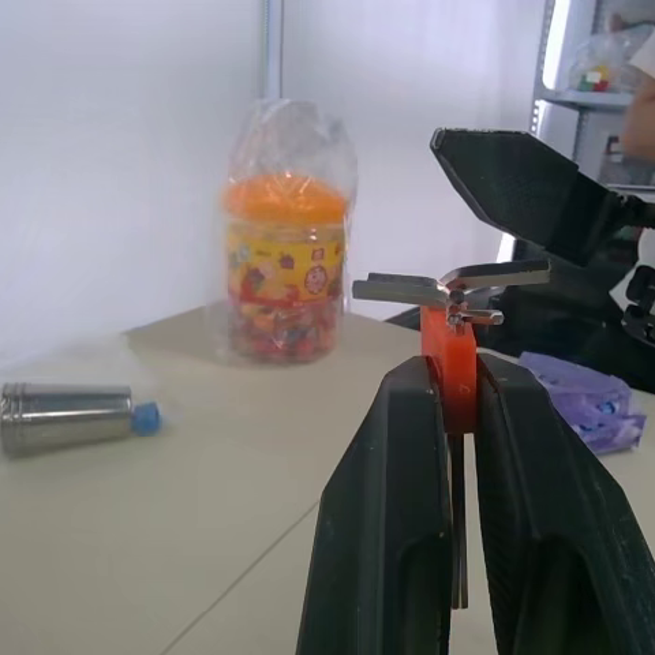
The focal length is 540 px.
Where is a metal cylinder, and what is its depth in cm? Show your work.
Pixel: (44, 416)
Opposite edges: (66, 385), (66, 446)
Size in the image = 446 - 385 = 61 px
Real size: about 5.0 cm
Depth = focal length * real size / size in the image = 540 * 5.0 / 61 = 44.3 cm
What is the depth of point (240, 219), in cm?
58.1
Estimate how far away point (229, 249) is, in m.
0.598
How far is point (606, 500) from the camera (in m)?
0.064
